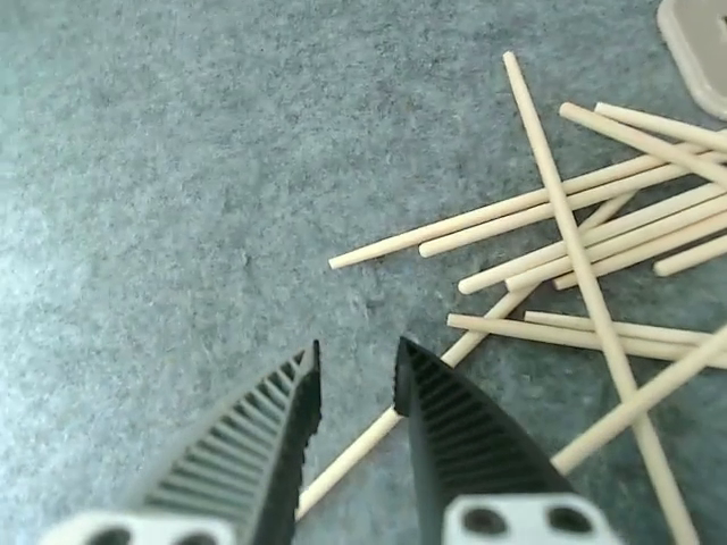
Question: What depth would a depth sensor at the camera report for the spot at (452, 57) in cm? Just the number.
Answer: 23.8

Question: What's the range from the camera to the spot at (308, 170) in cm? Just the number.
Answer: 23.3

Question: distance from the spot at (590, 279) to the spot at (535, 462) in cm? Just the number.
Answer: 10.5

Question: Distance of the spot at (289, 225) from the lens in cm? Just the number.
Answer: 22.5

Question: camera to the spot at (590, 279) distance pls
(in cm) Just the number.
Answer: 17.5

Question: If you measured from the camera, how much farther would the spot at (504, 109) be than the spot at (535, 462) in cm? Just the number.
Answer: 13.4

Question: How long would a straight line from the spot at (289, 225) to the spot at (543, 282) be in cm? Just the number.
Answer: 10.8

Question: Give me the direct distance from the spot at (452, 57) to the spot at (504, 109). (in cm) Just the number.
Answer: 3.9

